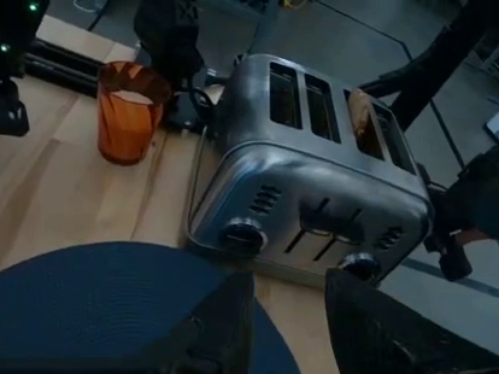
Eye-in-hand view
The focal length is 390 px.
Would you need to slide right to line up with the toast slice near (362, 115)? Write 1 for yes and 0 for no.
1
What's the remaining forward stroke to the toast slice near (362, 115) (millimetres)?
400
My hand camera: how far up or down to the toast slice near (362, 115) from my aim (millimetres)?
up: 14
